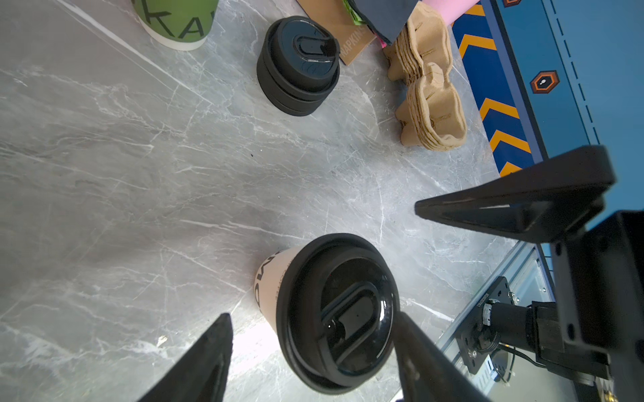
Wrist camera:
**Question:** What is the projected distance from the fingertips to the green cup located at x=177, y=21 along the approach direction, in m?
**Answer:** 0.173m

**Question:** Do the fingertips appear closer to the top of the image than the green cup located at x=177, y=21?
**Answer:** no

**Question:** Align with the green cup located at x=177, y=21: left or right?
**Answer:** left

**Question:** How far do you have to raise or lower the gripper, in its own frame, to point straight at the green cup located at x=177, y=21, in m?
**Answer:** 0.126m up

